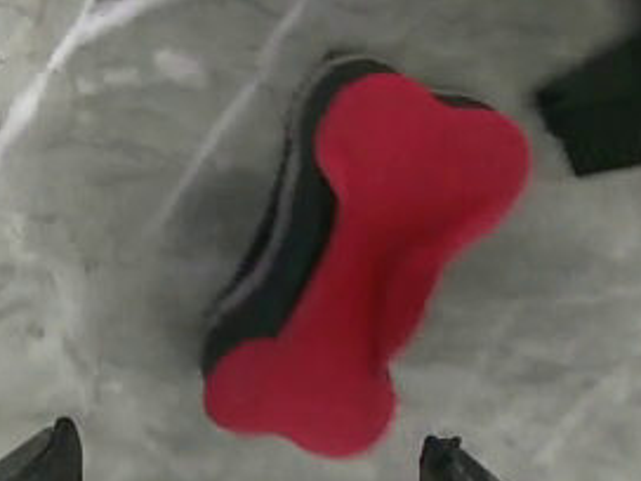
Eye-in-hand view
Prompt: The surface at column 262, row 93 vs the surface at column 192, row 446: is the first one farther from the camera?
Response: No

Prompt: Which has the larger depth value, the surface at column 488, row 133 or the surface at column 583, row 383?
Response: The surface at column 583, row 383

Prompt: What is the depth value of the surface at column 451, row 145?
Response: 6.0 in

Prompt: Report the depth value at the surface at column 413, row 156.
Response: 6.0 in

